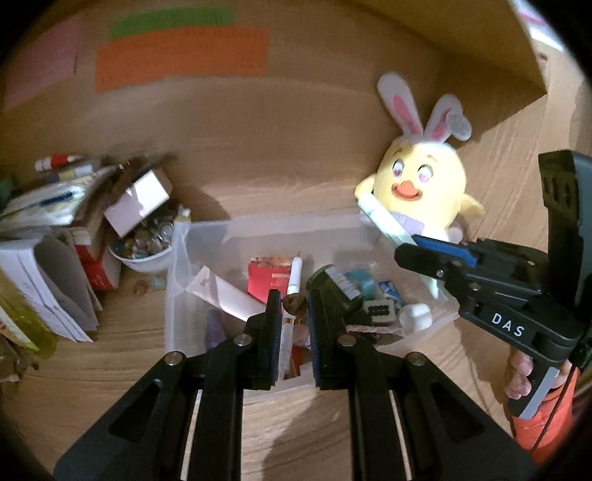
The distance of the surface at <421, 67> from the surface at <483, 278> is about 37 cm.
A string stretched from the surface at <393, 107> to the surface at <424, 213> would measure 17 cm.
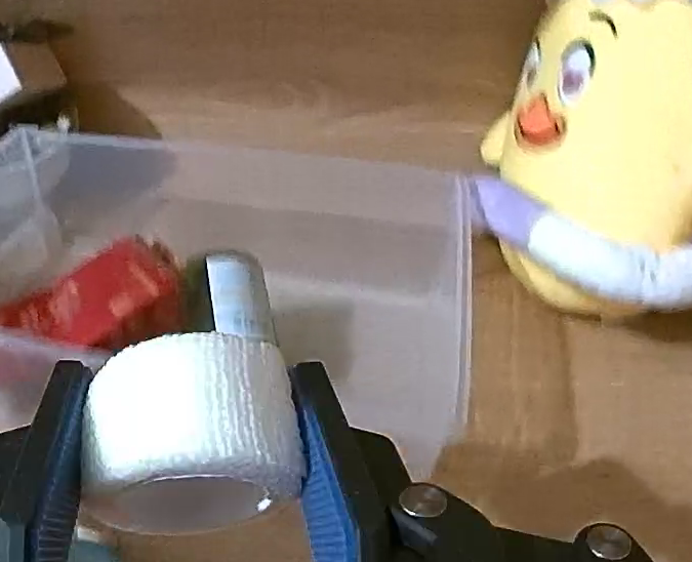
The distance of the surface at <613, 329> from the surface at <268, 64> is about 27 cm.
A string stretched from the surface at <110, 80> to the surface at <207, 87> would measure 7 cm.
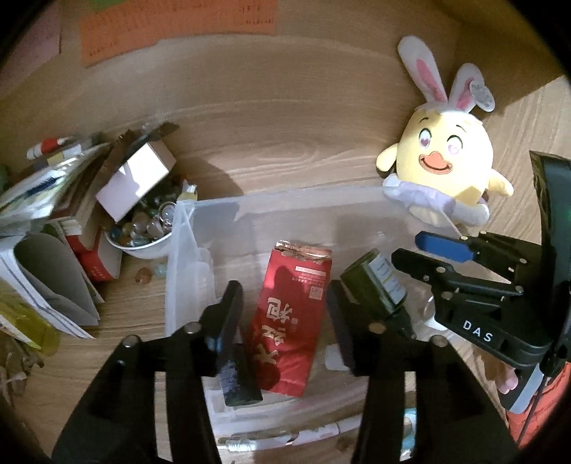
The distance of the surface at <347, 401> from the surface at <303, 142> is about 29 cm.
A string stretched from the surface at <239, 211> to the surface at <229, 113> would measure 12 cm.
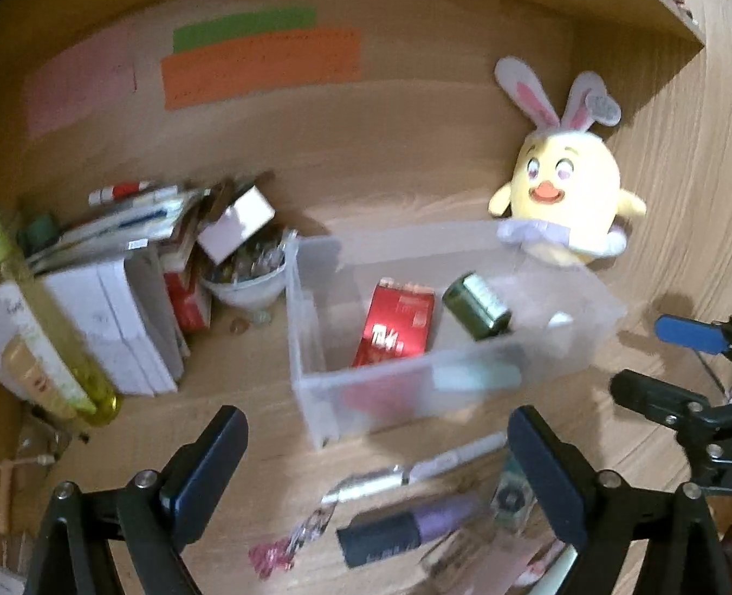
The distance of the surface at <257, 513> from the surface at <426, 473> is about 12 cm.
A string stretched from the surface at <118, 191> to the surface at <412, 143> would measure 33 cm.
